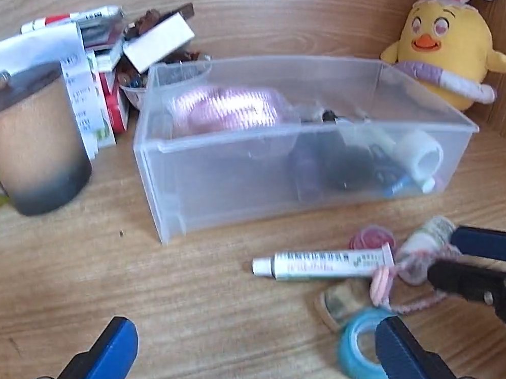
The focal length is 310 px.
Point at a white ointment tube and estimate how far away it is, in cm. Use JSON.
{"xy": [331, 262], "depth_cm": 17.7}
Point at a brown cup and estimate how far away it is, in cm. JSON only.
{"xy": [24, 121], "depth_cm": 16.8}
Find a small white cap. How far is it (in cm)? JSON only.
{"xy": [261, 267], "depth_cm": 18.6}
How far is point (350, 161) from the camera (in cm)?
20.1
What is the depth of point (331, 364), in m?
0.153
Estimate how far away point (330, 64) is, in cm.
29.1
